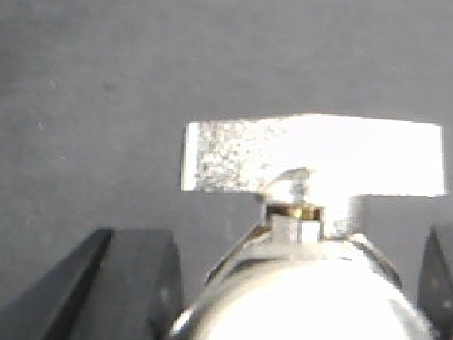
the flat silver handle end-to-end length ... 0.05 meters.
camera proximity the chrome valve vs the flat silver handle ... The chrome valve.
